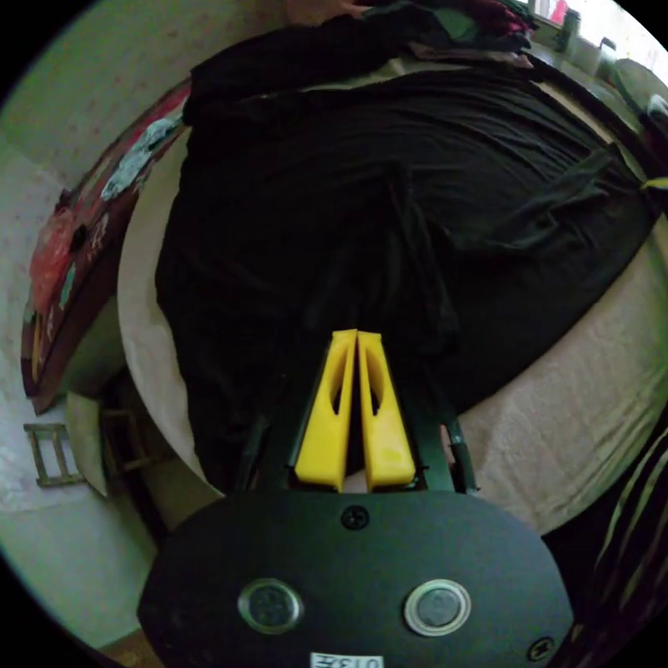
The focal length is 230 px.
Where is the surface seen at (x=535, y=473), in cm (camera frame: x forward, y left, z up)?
(14.3, -18.7, -13.4)

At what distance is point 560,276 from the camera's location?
0.161 m

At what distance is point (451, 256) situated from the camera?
183 millimetres

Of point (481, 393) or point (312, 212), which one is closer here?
point (481, 393)

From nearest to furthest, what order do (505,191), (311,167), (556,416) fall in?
1. (556,416)
2. (505,191)
3. (311,167)

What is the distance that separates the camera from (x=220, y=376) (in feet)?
0.735

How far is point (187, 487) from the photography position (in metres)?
1.139

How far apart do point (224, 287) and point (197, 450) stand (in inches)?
7.21

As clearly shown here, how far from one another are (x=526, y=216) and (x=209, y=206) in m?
0.400

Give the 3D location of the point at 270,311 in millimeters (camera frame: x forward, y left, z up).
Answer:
(223, 62, 22)

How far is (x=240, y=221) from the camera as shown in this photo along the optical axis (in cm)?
25.4

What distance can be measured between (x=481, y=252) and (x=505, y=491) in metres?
0.225

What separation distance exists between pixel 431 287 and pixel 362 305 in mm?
60

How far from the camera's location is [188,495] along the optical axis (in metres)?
1.127

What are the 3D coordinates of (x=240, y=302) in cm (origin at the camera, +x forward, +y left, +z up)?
(23.4, 9.8, 3.2)

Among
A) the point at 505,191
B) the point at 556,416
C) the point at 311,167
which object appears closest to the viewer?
the point at 556,416

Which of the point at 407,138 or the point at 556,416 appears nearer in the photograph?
the point at 556,416

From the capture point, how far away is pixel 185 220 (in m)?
0.291

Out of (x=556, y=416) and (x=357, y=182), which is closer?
(x=556, y=416)

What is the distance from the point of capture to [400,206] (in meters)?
0.199

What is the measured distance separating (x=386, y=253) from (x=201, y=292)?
209 mm

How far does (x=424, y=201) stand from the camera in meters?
0.205

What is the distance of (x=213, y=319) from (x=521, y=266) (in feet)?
1.050
